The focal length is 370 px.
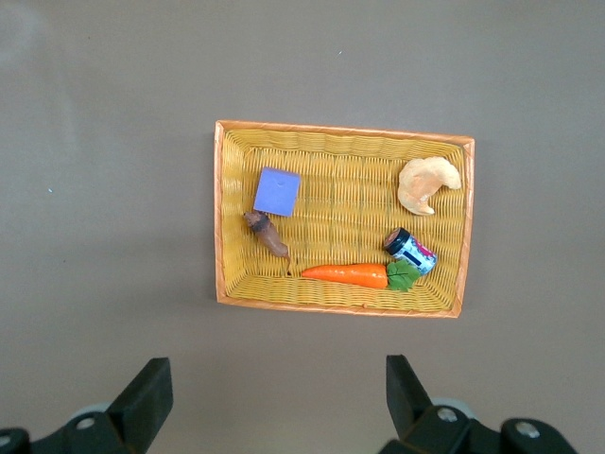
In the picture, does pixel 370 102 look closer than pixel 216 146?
No

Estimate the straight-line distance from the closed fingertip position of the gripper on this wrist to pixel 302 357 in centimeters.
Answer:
52.1

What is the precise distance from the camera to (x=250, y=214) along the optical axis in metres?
0.555

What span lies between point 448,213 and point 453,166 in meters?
0.076

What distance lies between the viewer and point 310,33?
0.591m

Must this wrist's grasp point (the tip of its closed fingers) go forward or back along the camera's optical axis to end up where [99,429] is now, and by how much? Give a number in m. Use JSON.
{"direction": "back", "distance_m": 0.065}

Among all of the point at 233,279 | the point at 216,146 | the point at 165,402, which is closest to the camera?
the point at 165,402

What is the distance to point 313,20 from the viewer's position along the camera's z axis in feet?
1.931

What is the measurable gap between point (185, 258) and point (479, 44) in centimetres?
60.7

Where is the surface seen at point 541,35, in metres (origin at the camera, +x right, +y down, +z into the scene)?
(0.384, -0.313, 0.588)

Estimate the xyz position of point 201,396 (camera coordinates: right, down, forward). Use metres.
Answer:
(-0.188, 0.308, 0.666)

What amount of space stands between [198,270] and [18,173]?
0.348m

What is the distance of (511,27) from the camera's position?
58.7 cm

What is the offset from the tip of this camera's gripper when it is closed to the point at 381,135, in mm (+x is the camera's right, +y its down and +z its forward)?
(125, -198, 382)

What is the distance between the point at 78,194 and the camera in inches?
24.57

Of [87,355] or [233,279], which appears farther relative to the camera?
[87,355]

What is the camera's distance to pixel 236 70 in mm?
598

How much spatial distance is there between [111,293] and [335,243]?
1.331 ft

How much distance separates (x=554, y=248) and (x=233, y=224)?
1.811 ft

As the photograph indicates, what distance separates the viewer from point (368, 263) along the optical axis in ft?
2.054

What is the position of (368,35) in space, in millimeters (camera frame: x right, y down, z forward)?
(103, -314, 591)

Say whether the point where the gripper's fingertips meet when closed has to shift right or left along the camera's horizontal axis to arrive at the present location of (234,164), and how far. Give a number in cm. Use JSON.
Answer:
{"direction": "left", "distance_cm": 10.0}

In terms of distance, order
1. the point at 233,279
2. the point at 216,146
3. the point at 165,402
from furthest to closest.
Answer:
the point at 233,279 → the point at 216,146 → the point at 165,402

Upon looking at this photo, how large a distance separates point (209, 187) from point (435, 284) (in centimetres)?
41.5

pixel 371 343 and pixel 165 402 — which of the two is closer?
pixel 165 402

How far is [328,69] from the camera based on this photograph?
0.597 metres

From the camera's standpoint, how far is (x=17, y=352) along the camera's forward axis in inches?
25.91
